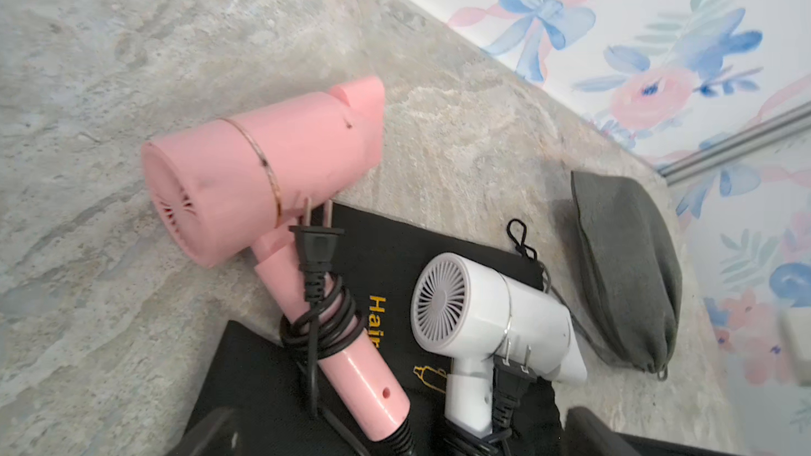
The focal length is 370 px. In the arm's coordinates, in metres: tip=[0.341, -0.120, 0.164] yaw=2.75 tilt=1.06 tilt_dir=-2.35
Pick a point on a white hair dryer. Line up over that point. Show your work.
White hair dryer: pixel (493, 316)
Where the gripper would land: (255, 420)
Offset right in the picture: about 0.131 m
Offset up in the picture: about 0.056 m
Picture right, in the arm's axes = (cos(yaw), sin(yaw)) = (cos(2.75), sin(2.75)) = (-0.924, 0.382)
Picture up, in the arm's axes = (-sin(yaw), cos(yaw)) = (-0.382, -0.924)
Move = offset right * picture right + offset up * picture up = 0.131 * (-0.924, 0.382) + 0.056 * (-0.382, -0.924) = (-0.142, -0.002) m
New position = tip + move = (0.341, -0.120) + (-0.142, -0.002) = (0.199, -0.122) m
Length of the move = sqrt((-0.142)^2 + (-0.002)^2) = 0.142 m
Lined up before the move (within 0.02 m)? 0.142 >= 0.02, so no
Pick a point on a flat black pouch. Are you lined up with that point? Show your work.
Flat black pouch: pixel (259, 449)
Where the gripper would land: (255, 420)
Offset right in the picture: about 0.004 m
Offset up in the picture: about -0.013 m
Picture right, in the arm's axes = (cos(yaw), sin(yaw)) = (cos(2.75), sin(2.75)) = (-0.924, 0.382)
Picture up, in the arm's axes = (-sin(yaw), cos(yaw)) = (-0.382, -0.924)
Move = offset right * picture right + offset up * picture up = 0.004 * (-0.924, 0.382) + (-0.013) * (-0.382, -0.924) = (0.001, 0.014) m
New position = tip + move = (0.341, -0.120) + (0.001, 0.014) = (0.342, -0.106) m
Length of the move = sqrt(0.001^2 + 0.014^2) = 0.014 m
Lined up (within 0.02 m)? 0.014 < 0.02, so yes
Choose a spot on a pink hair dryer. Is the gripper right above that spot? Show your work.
Pink hair dryer: pixel (259, 169)
Where the gripper would land: (255, 420)
Offset right in the picture: about -0.032 m
Offset up in the picture: about 0.107 m
Picture right, in the arm's axes = (cos(yaw), sin(yaw)) = (cos(2.75), sin(2.75)) = (-0.924, 0.382)
Picture up, in the arm's axes = (-sin(yaw), cos(yaw)) = (-0.382, -0.924)
Move = offset right * picture right + offset up * picture up = -0.032 * (-0.924, 0.382) + 0.107 * (-0.382, -0.924) = (-0.011, -0.111) m
New position = tip + move = (0.341, -0.120) + (-0.011, -0.111) = (0.330, -0.231) m
Length of the move = sqrt((-0.011)^2 + (-0.111)^2) = 0.112 m
Lined up (within 0.02 m)? 0.112 >= 0.02, so no
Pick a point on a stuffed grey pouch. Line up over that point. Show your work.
Stuffed grey pouch: pixel (626, 265)
Where the gripper would land: (255, 420)
Offset right in the picture: about 0.371 m
Offset up in the picture: about 0.140 m
Picture right, in the arm's axes = (cos(yaw), sin(yaw)) = (cos(2.75), sin(2.75)) = (-0.924, 0.382)
Picture up, in the arm's axes = (-sin(yaw), cos(yaw)) = (-0.382, -0.924)
Move = offset right * picture right + offset up * picture up = 0.371 * (-0.924, 0.382) + 0.140 * (-0.382, -0.924) = (-0.396, 0.012) m
New position = tip + move = (0.341, -0.120) + (-0.396, 0.012) = (-0.055, -0.108) m
Length of the move = sqrt((-0.396)^2 + 0.012^2) = 0.396 m
Lined up before the move (within 0.02 m)? 0.396 >= 0.02, so no
